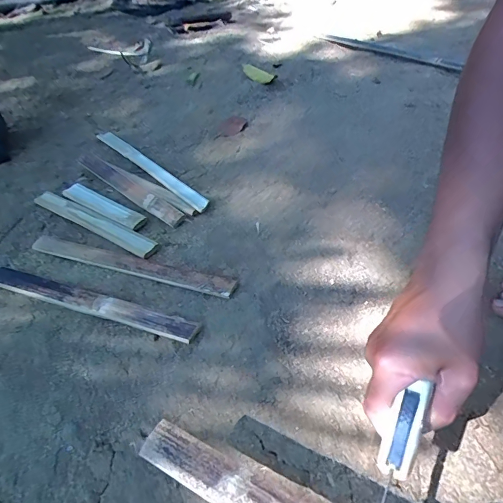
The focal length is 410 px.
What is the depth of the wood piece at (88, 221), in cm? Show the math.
Edges: (40, 195), (153, 252)
True span ≈ 23.0 cm
Span in the image = √((153 - 40)² + (252 - 195)²) = 127 px
Depth = focal length · true span / span in the image = 410 · 23.0 / 127 = 74.3 cm
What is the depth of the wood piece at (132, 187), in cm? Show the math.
Edges: (82, 156), (180, 223)
True span ≈ 23.4 cm
Span in the image = √((180 - 82)² + (223 - 156)²) = 119 px
Depth = focal length · true span / span in the image = 410 · 23.4 / 119 = 80.6 cm
